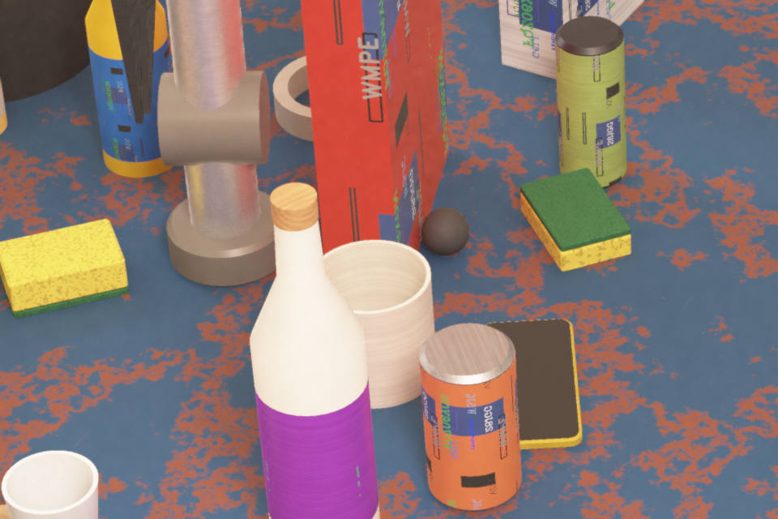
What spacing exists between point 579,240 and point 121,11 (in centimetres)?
54.9

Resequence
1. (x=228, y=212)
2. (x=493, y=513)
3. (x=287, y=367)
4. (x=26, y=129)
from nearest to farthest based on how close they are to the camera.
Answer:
(x=287, y=367), (x=493, y=513), (x=228, y=212), (x=26, y=129)

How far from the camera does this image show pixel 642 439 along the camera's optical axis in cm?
242.1

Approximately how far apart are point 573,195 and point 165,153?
323 millimetres

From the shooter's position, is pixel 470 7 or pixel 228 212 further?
pixel 470 7

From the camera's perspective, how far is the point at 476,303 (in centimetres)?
256.0

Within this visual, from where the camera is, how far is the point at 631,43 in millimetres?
2831

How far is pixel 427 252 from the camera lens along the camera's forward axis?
2616 millimetres

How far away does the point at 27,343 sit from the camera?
255.5 cm

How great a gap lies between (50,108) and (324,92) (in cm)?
42.1

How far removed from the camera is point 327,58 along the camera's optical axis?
2.44 meters

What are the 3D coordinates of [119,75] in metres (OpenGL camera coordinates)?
(-0.212, 0.145, -2.661)

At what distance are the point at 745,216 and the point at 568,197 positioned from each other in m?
0.14

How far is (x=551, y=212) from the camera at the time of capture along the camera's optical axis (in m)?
2.60

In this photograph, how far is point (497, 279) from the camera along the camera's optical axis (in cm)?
258.3

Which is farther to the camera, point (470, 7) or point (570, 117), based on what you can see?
point (470, 7)

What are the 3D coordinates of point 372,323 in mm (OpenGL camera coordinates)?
(-12, -45, -2421)
